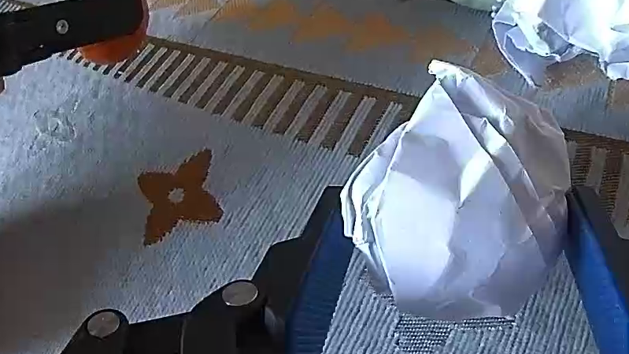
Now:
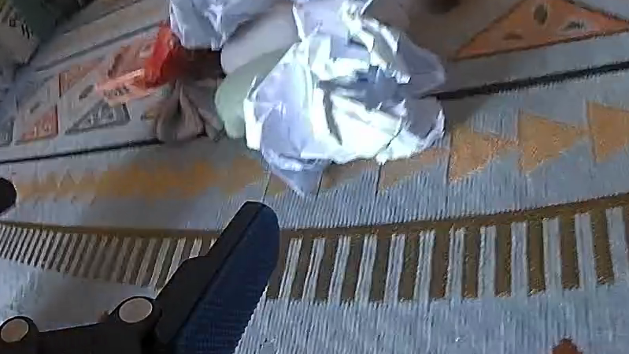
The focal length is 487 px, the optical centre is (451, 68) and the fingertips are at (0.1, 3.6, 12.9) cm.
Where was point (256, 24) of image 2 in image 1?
out of view
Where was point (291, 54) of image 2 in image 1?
out of view
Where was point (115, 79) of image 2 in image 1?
out of view
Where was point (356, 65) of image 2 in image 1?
out of view
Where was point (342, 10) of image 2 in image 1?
out of view
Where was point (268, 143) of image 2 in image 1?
[544, 14]
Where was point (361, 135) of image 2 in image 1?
out of view
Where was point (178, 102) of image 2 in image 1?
out of view
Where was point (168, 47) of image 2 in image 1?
out of view
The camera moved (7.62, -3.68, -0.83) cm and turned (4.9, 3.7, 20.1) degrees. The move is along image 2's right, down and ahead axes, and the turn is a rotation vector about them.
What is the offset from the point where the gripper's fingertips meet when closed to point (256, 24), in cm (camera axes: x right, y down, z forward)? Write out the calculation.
Match in image 1: out of view, so can't triangulate
Depth ≈ 21.7 cm
Right of the camera ≈ -9.3 cm
Down from the camera ≈ -2.1 cm
From the fingertips = (right, down, depth) - fingertips = (-9.3, -2.1, 21.7) - (0.1, 3.6, 12.9) = (-9.4, -5.7, 8.8) cm
Would closing now pinch that exact spot? no
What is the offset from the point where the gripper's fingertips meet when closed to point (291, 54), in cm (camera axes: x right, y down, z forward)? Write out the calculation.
Match in image 1: out of view, so can't triangulate
Depth ≈ 16.2 cm
Right of the camera ≈ -5.5 cm
Down from the camera ≈ -0.5 cm
From the fingertips = (right, down, depth) - fingertips = (-5.5, -0.5, 16.2) - (0.1, 3.6, 12.9) = (-5.6, -4.1, 3.3) cm
Would closing now pinch that exact spot? no
